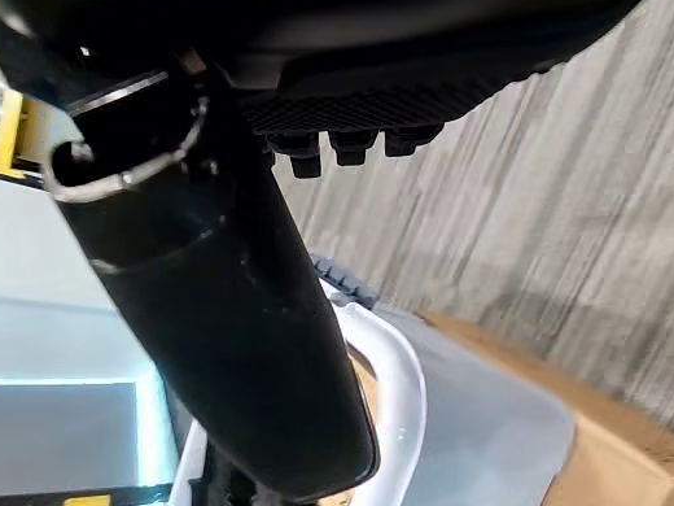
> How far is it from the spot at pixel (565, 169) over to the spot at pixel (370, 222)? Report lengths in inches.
They're about 22.0 inches apart.
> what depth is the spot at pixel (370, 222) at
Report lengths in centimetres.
The camera is 118.2 centimetres from the spot at pixel (370, 222).
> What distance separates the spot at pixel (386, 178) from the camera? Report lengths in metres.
Somewhere near 1.168 metres.
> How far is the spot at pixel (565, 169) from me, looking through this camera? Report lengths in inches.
Roughly 28.0 inches.
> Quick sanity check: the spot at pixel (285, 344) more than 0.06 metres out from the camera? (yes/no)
yes
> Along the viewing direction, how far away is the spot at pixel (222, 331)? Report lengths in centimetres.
The camera is 6.7 centimetres from the spot at pixel (222, 331).
